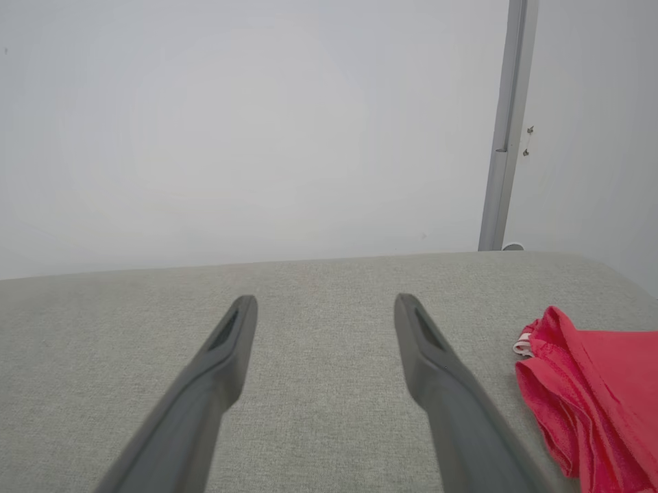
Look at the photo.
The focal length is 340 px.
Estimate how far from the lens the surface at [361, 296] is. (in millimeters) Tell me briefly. Maybe 378 mm.
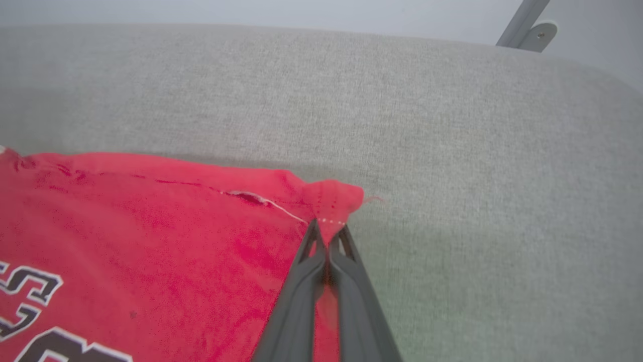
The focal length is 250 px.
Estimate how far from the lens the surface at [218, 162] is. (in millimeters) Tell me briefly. Maybe 196 mm.
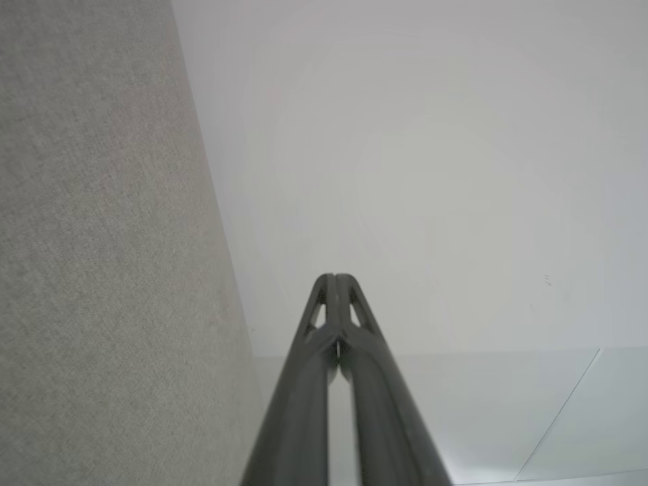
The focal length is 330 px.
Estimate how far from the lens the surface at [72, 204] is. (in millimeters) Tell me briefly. Maybe 182 mm.
